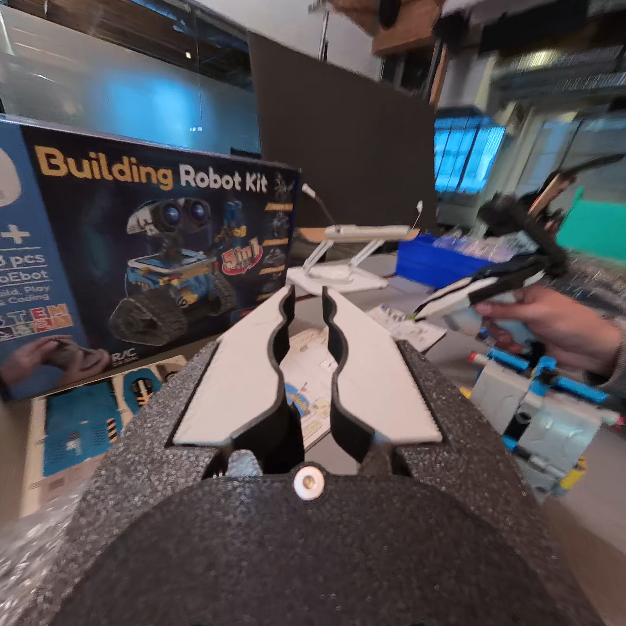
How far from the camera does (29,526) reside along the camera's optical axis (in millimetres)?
133

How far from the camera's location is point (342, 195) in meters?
0.487

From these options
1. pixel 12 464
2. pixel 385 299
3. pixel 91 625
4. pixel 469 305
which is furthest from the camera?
pixel 385 299

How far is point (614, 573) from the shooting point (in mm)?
173

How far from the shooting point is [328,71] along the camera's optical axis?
458 millimetres

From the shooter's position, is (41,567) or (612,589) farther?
(612,589)

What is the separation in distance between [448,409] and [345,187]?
49.2 cm

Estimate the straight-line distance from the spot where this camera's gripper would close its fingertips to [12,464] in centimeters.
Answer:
25.8

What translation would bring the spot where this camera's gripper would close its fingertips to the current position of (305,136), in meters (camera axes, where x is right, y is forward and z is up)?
(-0.012, 0.288, 0.282)

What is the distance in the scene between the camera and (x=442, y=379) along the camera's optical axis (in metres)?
0.079

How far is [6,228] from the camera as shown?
0.188 meters

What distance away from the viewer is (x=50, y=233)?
0.205 metres

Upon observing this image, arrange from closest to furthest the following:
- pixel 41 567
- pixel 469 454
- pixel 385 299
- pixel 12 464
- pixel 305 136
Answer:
pixel 469 454 → pixel 41 567 → pixel 12 464 → pixel 305 136 → pixel 385 299

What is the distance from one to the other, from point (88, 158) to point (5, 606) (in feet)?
0.849

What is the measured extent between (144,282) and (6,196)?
0.110 meters

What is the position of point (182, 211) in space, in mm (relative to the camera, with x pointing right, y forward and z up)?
(-132, 266, 103)

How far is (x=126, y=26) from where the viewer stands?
2.860 meters

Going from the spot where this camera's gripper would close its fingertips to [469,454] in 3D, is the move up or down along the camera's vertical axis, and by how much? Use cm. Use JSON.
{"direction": "down", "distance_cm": 4.7}

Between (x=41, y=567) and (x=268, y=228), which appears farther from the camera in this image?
(x=268, y=228)

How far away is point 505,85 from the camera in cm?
466.2

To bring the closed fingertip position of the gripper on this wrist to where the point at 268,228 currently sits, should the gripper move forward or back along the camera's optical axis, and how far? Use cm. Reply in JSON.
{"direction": "forward", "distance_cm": 19.7}

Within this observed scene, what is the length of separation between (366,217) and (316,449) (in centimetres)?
43.5

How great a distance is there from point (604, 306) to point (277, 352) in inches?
35.10

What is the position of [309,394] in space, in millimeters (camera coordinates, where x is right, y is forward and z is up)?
(-3, 280, -86)

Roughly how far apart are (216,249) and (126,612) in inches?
12.23

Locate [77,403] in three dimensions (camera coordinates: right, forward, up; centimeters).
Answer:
(-22.1, 24.7, -8.5)

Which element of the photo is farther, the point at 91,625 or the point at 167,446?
the point at 167,446
